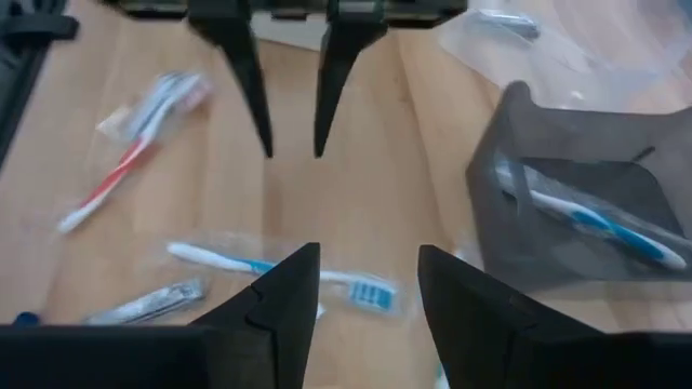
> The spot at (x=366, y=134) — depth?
30.7 cm
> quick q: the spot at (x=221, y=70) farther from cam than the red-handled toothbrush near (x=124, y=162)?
Yes
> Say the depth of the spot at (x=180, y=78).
30.5 cm
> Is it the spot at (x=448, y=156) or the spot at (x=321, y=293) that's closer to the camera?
The spot at (x=321, y=293)
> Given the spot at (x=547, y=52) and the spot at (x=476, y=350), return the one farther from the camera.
The spot at (x=547, y=52)
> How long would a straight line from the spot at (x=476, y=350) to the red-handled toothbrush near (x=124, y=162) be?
28.3 cm
